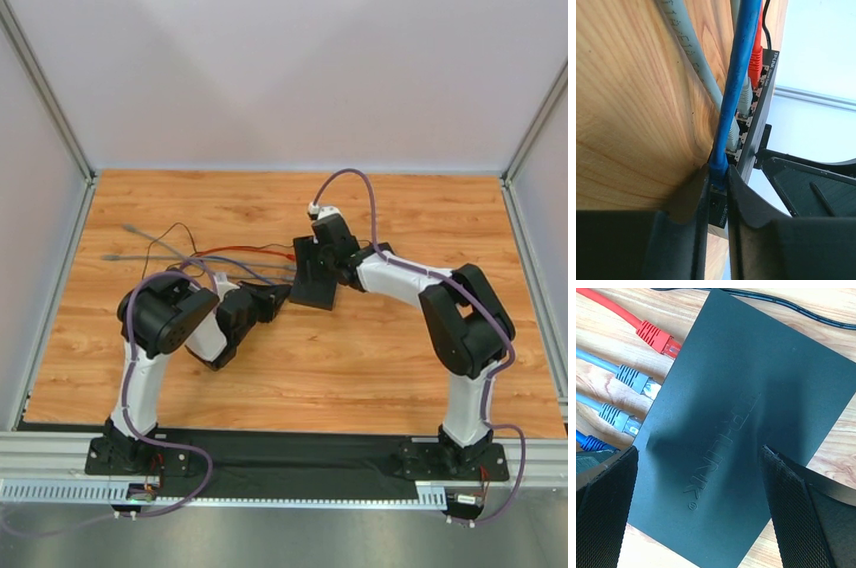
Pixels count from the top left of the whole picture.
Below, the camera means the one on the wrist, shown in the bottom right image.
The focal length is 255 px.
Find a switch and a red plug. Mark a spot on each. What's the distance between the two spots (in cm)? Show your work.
Switch: at (756, 394), depth ≈ 14.5 cm
Red plug: at (658, 336), depth ≈ 16.0 cm
Difference in the image plane ≈ 7.0 cm
Depth difference = 16.0 - 14.5 = 1.5 cm
Distance = √(difference in the image plane² + depth difference²) = √(7.0² + 1.5²) = 7.2 cm
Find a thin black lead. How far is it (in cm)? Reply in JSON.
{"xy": [789, 306], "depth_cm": 16.0}
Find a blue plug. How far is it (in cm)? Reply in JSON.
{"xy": [596, 442], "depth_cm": 17.9}
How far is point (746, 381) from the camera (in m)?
0.145
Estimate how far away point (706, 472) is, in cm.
15.5
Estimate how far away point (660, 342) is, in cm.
15.9
